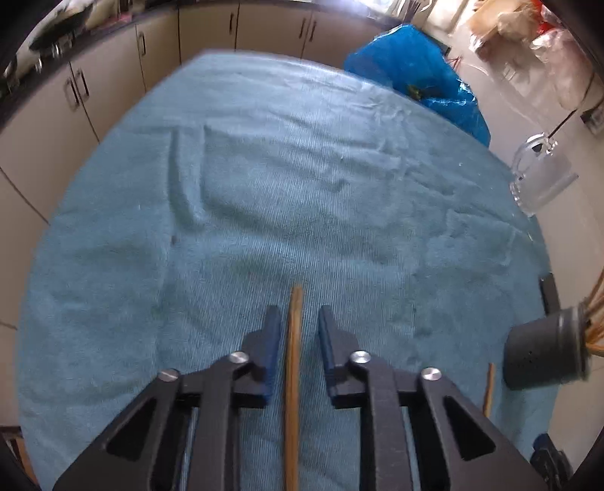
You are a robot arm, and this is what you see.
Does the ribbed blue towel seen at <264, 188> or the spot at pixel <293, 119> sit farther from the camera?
Probably the spot at pixel <293, 119>.
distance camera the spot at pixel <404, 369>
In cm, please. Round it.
It's roughly 13 cm from the lens.
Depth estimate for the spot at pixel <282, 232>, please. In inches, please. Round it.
6 in.
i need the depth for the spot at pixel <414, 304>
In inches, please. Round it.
I'd say 6 in.
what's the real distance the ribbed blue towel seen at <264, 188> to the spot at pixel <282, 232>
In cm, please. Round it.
Best guess: 4 cm.
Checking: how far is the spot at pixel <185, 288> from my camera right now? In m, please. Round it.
Depth: 0.12 m.
